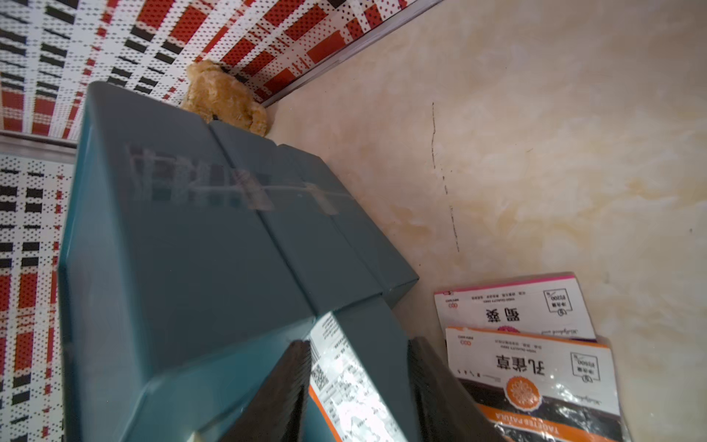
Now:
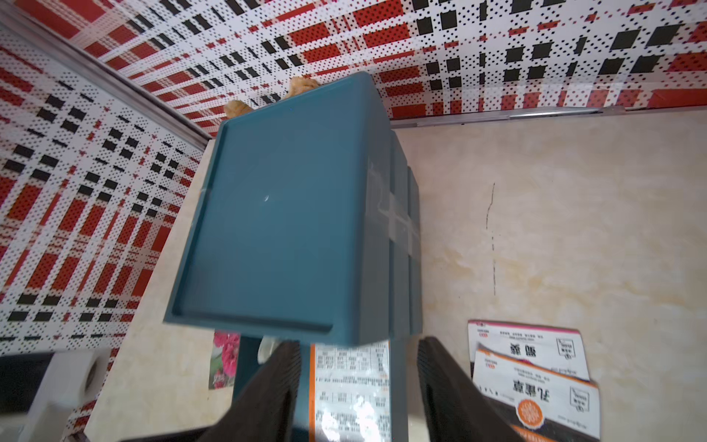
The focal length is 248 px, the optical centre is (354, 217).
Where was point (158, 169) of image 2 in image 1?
hidden
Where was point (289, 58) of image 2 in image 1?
[164, 47]
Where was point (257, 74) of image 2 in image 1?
[155, 81]
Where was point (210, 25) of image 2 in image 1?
[64, 50]
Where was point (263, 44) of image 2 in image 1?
[128, 45]
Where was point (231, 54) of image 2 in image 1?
[113, 72]
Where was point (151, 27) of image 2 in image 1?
[23, 79]
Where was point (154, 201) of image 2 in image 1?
hidden
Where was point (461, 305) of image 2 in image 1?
[424, 274]
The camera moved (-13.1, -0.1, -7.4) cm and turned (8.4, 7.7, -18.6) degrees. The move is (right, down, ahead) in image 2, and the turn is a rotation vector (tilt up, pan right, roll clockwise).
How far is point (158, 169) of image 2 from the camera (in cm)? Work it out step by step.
In image 1: hidden, so can't triangulate
Depth by eye ~ 68.9 cm
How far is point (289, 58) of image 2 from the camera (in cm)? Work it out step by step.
In image 1: (164, 47)
Lens distortion: small, but non-square pixels can throw off triangulation
Depth by eye ~ 42.9 cm
